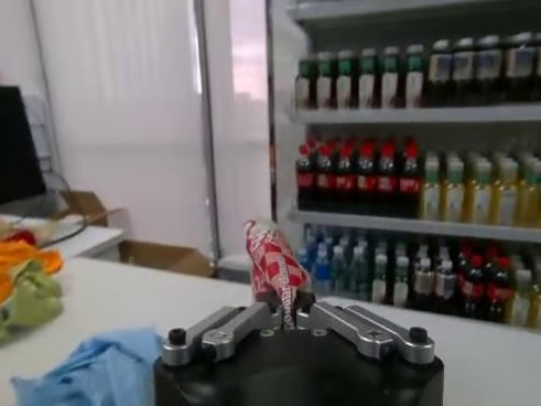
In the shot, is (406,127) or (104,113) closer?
(406,127)

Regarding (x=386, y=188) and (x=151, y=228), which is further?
(x=151, y=228)

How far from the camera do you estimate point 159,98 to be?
2062mm

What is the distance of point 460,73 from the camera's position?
43.43 inches

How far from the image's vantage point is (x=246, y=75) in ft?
6.265

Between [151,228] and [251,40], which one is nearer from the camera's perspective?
[251,40]

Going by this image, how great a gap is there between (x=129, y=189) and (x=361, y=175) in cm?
161.3

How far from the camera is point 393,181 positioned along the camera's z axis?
1.211 metres

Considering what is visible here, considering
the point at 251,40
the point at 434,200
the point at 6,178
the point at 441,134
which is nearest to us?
the point at 6,178

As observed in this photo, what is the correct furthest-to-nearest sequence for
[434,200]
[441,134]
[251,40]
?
1. [251,40]
2. [441,134]
3. [434,200]

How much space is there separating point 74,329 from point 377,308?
49.5 cm

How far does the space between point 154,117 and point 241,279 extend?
1094 mm

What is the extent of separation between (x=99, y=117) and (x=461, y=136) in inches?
78.44

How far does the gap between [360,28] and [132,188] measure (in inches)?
63.88

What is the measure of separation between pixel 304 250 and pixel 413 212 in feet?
1.379

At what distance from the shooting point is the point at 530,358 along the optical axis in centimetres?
47.3

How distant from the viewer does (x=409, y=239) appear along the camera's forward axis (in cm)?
144.2

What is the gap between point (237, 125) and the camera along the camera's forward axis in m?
1.986

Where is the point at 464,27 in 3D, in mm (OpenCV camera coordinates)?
(676, -612, 1261)

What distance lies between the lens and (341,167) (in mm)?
1257

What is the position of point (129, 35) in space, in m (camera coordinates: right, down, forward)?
(-0.796, -0.940, 2.026)

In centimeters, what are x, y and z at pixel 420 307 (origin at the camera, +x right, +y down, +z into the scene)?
(52.7, 36.6, 127.0)

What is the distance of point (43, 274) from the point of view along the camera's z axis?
671mm
